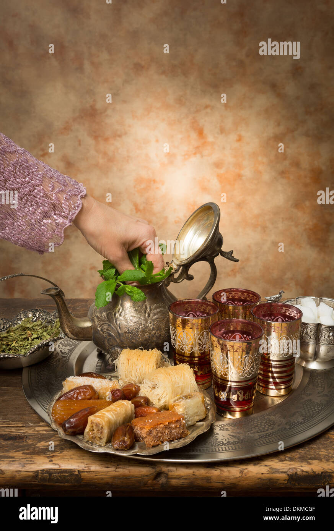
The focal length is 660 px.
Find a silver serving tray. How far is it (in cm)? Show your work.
Position in the image: (139, 445)
Opposite edges: (59, 436), (209, 426)
Apparent size = √((209 - 59)² + (436 - 426)²) = 150 px
Physical size ≈ 13.6 cm
Depth = focal length · physical size / apparent size = 660 · 13.6 / 150 = 59.8 cm
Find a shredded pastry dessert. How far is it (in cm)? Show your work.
Position in the image: (168, 384)
Opposite edges: (141, 394), (193, 374)
Apparent size = √((193 - 141)² + (394 - 374)²) = 56 px
Physical size ≈ 5.6 cm
Depth = focal length · physical size / apparent size = 660 · 5.6 / 56 = 66.0 cm
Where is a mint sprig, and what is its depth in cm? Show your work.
Position in the image: (128, 276)
Opposite edges: (95, 293), (170, 267)
Apparent size = √((170 - 95)² + (293 - 267)²) = 79 px
Physical size ≈ 8.9 cm
Depth = focal length · physical size / apparent size = 660 · 8.9 / 79 = 74.4 cm
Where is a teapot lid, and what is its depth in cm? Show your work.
Position in the image: (197, 236)
Opposite edges: (177, 267), (218, 206)
Apparent size = √((218 - 177)² + (267 - 206)²) = 73 px
Physical size ≈ 8.9 cm
Depth = focal length · physical size / apparent size = 660 · 8.9 / 73 = 80.5 cm
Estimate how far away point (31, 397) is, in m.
0.694
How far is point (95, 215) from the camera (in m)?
0.779
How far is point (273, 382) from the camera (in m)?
0.694
